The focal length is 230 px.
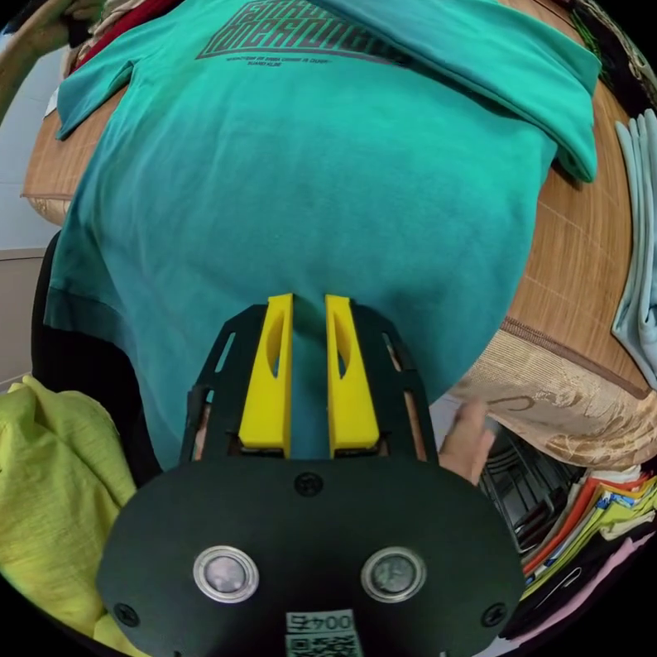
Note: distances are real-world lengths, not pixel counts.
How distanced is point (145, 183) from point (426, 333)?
1.389 feet

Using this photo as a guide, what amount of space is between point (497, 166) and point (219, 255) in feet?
1.023

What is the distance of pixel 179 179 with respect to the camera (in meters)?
0.218

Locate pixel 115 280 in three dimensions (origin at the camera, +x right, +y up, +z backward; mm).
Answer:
(-366, 75, -282)

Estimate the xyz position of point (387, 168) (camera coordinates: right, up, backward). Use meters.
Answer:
(0.060, 0.151, -0.183)

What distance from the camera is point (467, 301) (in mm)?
193

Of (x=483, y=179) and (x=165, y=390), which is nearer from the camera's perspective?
(x=483, y=179)

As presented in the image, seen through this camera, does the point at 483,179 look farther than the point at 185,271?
No

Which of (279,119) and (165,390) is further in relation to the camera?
(165,390)

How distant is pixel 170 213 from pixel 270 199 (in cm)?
14.9

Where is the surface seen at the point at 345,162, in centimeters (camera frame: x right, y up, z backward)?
(1.9, 16.1, -18.8)

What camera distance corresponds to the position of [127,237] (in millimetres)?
252

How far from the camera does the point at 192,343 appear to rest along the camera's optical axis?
257mm

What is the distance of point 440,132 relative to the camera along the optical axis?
0.165 metres

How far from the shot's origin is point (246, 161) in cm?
20.2

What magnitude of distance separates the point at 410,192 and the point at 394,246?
56mm

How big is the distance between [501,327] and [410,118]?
0.777 feet

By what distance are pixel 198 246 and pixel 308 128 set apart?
18.3 centimetres

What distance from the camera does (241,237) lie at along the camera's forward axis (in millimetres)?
219

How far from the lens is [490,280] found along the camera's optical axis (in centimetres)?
18.3

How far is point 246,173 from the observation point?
8.05 inches
